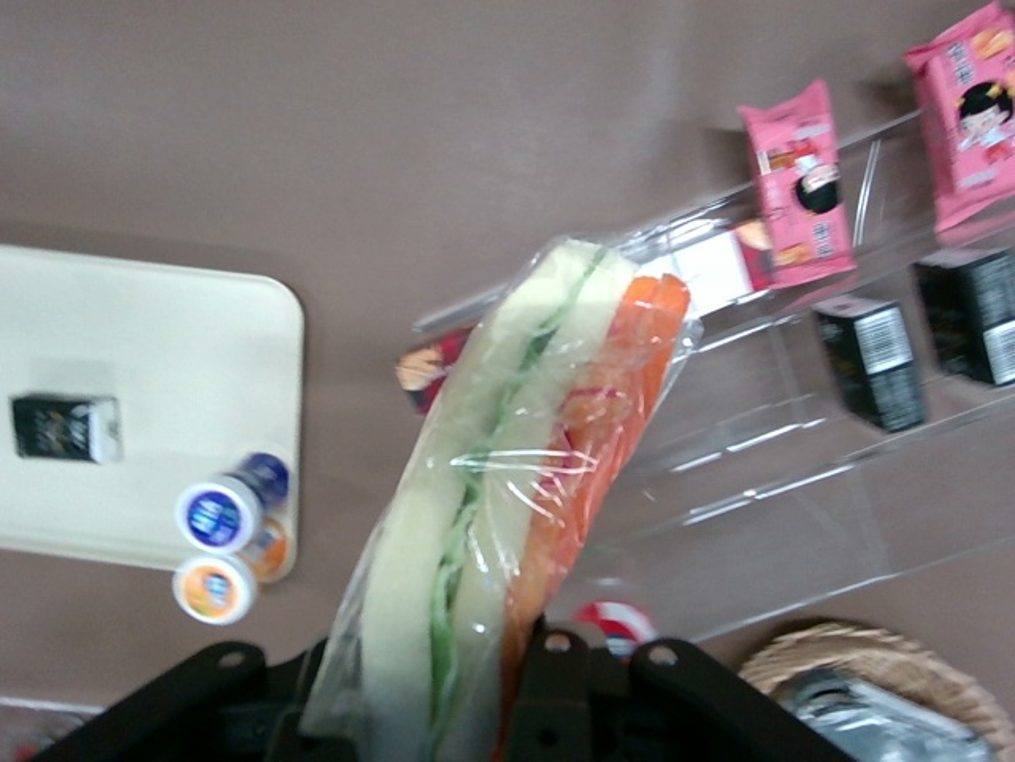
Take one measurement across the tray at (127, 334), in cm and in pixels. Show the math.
Physical size ≈ 26.7 cm
Edges: (143, 565), (152, 265)
Apparent size = √((152 - 143)² + (565 - 265)²) = 300 px
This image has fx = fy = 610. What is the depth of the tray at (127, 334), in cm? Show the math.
Depth = focal length × physical size / apparent size = 610 × 26.7 / 300 = 54.3 cm
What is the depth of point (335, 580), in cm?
53.9
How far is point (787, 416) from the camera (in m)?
0.49
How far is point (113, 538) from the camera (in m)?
0.54
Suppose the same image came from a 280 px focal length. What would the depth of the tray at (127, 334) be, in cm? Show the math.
Depth = focal length × physical size / apparent size = 280 × 26.7 / 300 = 24.9 cm
